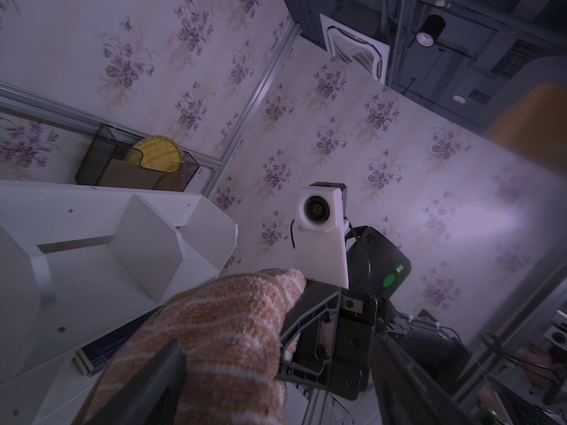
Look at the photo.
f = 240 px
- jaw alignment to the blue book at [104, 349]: left: 0.27 m / down: 0.25 m
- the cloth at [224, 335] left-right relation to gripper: left
